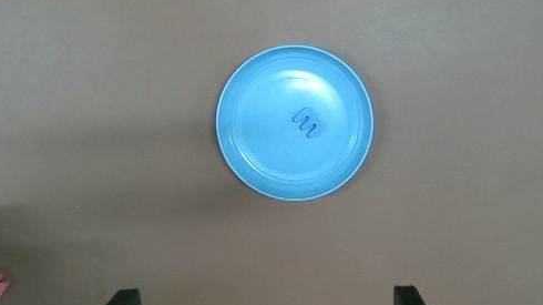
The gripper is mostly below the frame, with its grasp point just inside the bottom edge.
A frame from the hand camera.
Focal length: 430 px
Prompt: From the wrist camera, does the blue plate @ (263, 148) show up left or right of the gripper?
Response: left

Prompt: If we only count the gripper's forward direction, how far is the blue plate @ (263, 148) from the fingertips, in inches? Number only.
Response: 15.8

